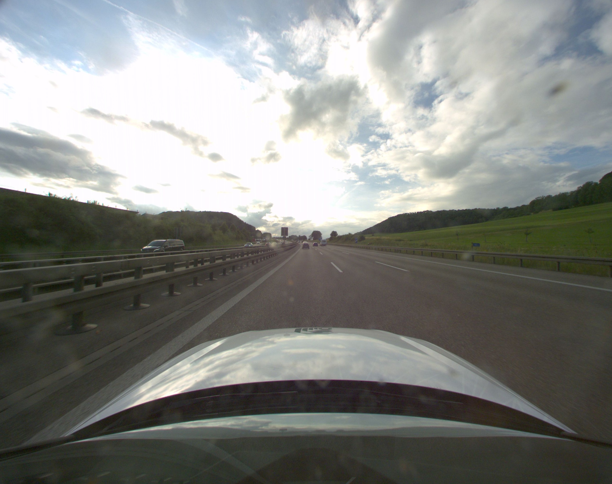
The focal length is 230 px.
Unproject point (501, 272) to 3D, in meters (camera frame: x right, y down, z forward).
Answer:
(8.88, 1.46, 10.63)

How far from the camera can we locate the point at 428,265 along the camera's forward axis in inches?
553

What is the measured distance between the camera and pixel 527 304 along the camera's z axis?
17.5 ft

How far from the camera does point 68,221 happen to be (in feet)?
83.8

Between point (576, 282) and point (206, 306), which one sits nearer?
point (206, 306)

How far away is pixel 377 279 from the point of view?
9.03 m

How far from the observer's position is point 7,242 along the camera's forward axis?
2057 cm

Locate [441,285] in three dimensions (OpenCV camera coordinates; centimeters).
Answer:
(446, 149, 779)

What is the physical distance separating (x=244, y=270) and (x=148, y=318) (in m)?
7.79

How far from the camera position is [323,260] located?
1899cm

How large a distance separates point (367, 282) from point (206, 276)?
21.9 feet

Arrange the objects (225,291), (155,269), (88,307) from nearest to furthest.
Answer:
(88,307) → (225,291) → (155,269)

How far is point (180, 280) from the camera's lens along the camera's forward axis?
6.23 m

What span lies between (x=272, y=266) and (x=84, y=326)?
10422mm

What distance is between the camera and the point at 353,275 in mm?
10295

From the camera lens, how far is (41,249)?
72.8 feet

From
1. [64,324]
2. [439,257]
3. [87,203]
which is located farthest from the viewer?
[87,203]

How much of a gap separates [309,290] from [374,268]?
6.55 m

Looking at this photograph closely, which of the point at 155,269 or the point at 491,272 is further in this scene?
the point at 491,272

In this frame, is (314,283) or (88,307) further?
(314,283)

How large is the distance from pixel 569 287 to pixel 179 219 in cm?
6296

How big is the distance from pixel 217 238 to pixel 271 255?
191 ft

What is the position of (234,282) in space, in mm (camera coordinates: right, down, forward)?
(-2882, 1581, 8714)
